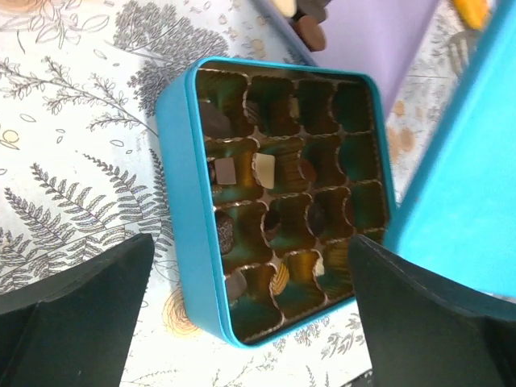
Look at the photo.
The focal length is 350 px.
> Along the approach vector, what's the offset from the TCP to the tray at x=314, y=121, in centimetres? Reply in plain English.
To be level with the tray at x=314, y=121, the gripper must still advance 15.0 cm.
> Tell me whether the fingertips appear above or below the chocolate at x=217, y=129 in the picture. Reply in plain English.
The fingertips appear below the chocolate at x=217, y=129 in the picture.
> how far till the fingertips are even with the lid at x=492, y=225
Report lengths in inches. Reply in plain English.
The fingertips would draw level with the lid at x=492, y=225 after a forward move of 1.4 in.
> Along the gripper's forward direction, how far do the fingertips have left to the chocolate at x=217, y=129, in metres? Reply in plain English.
Counting only the direction the gripper points, the chocolate at x=217, y=129 is ahead of the jaw tips by 0.103 m.
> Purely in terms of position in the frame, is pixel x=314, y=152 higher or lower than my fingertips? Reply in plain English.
Pixel x=314, y=152 is higher in the frame.
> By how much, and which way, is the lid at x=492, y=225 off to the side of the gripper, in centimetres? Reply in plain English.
The horizontal offset in the image from the tool tip to the lid at x=492, y=225 is 14.0 cm to the right.
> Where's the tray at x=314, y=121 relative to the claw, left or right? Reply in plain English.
Compared with the jaws, the tray at x=314, y=121 is off to the right.
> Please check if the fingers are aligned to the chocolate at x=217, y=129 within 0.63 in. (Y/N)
N
